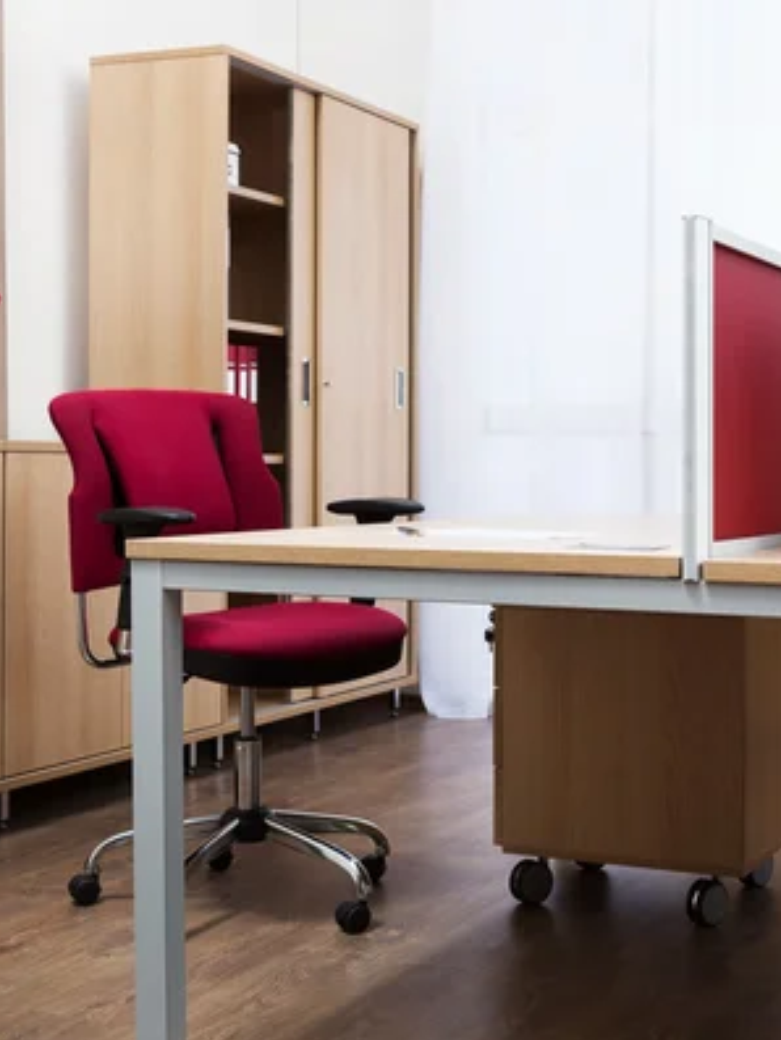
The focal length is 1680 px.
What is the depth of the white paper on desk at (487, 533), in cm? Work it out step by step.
Edges: (400, 532), (579, 538)
Actual size ≈ 26.0 cm
Size in pixels = sqrt((579 - 400)^2 + (538 - 532)^2) = 179 px
Depth = focal length * actual size / size in pixels = 1680 * 26.0 / 179 = 244.0 cm
